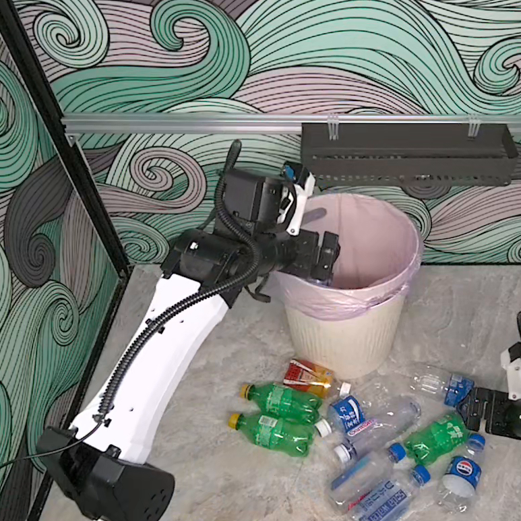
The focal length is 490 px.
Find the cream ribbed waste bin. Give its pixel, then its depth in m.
(365, 347), 0.937 m
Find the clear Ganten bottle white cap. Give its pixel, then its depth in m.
(374, 416), 0.921 m
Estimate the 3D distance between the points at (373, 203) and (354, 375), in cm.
34.3
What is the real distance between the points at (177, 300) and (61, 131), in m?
0.70
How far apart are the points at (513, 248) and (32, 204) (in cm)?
107.7
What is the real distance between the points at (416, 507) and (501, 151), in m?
0.69
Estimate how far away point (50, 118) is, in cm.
94.0
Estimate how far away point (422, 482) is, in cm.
85.1
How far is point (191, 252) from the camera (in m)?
0.51
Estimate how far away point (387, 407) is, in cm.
94.0
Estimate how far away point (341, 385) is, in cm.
97.0
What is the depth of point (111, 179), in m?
1.09
